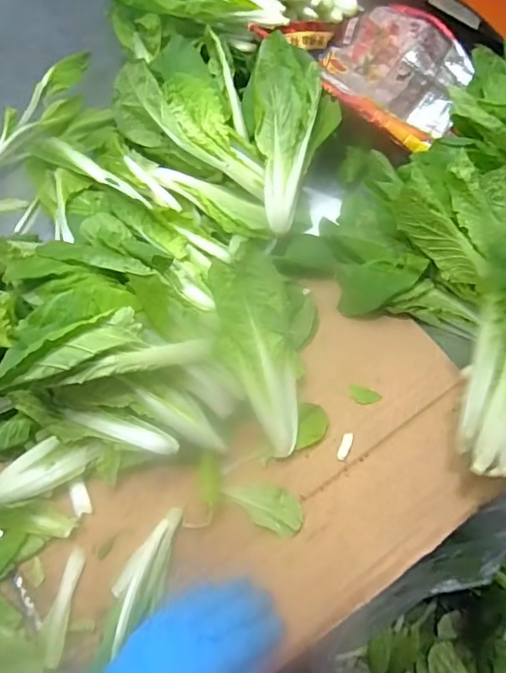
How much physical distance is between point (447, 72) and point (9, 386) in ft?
1.968

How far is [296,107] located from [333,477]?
35.1cm

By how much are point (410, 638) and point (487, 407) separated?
1.881 feet

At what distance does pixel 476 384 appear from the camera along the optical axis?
1.282 ft

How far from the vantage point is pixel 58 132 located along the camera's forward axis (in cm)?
61.9

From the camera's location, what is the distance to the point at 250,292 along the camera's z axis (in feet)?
1.621

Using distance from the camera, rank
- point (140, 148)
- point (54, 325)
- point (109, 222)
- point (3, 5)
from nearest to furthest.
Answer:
point (54, 325) → point (109, 222) → point (140, 148) → point (3, 5)

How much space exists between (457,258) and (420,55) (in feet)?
1.028

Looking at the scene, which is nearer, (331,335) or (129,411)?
(129,411)

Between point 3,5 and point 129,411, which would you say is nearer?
point 129,411

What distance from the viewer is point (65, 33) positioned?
711 mm

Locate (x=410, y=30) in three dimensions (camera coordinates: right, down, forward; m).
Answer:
(0.193, -0.376, 0.632)

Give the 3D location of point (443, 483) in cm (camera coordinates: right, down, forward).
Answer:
(15.9, 12.2, 46.1)

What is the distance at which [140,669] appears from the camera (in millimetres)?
362

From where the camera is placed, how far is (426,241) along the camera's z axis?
0.480m

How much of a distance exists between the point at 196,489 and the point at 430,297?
27.9 cm

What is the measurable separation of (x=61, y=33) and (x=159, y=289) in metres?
0.520

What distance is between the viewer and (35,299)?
0.414 m

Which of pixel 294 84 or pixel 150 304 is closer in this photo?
pixel 150 304

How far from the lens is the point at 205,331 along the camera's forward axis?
1.613 ft

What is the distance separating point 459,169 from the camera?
0.483 meters

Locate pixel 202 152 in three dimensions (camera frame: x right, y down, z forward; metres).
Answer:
(-0.053, -0.192, 0.540)

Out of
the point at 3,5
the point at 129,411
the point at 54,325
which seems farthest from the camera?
the point at 3,5
